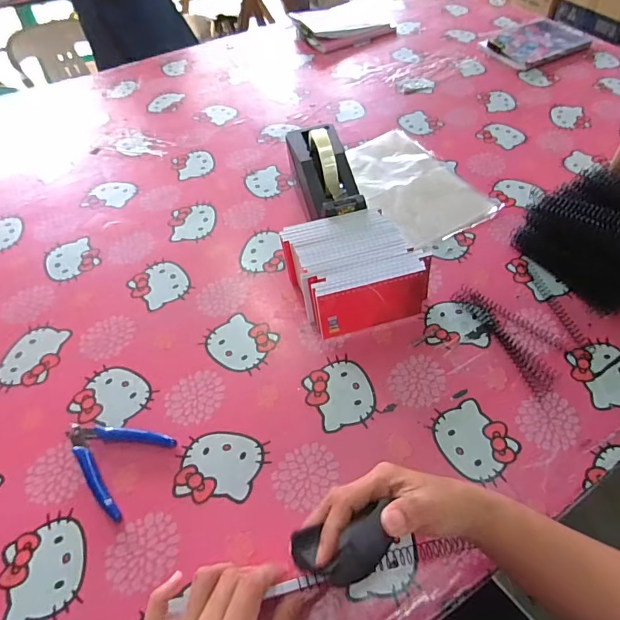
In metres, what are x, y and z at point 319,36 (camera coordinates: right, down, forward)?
(0.027, -0.670, 1.023)

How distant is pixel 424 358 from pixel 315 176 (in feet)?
0.960

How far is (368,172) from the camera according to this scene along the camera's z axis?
2.332 feet

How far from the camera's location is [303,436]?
480 millimetres

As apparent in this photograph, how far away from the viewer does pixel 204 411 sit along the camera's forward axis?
1.669 ft

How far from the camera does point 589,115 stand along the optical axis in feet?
2.513

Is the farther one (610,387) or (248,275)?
(248,275)

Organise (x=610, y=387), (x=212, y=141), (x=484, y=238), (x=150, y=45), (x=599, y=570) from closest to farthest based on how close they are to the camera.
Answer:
(x=599, y=570) < (x=610, y=387) < (x=484, y=238) < (x=212, y=141) < (x=150, y=45)

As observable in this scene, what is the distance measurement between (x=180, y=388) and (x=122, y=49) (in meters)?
1.569

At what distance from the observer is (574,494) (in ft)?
1.356

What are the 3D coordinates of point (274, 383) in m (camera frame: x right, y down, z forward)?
(-0.039, 0.084, 0.519)

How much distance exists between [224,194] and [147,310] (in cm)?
24.1

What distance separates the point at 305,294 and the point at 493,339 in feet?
0.774

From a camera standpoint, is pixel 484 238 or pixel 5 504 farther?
pixel 484 238

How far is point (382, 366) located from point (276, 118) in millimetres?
582

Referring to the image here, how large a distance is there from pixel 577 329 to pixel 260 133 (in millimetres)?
638

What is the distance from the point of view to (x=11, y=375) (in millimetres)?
564

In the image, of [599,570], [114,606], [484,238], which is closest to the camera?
[599,570]

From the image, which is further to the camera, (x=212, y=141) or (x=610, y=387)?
(x=212, y=141)

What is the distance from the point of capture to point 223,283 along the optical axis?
61.5cm

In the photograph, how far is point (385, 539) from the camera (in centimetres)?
27.4

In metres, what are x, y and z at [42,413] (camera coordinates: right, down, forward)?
(-0.301, 0.115, 0.531)

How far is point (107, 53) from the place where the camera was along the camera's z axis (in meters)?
1.611
